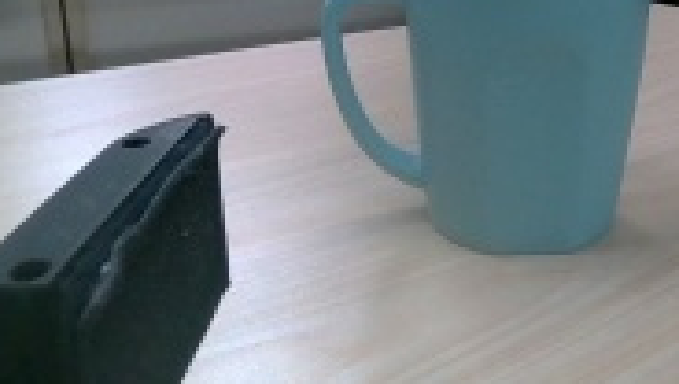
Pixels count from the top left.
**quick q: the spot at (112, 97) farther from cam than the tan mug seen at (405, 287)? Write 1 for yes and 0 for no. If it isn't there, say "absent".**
absent

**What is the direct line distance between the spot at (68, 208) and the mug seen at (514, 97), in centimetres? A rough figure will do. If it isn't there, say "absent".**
19

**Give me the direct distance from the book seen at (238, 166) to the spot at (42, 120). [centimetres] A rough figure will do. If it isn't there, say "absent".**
absent

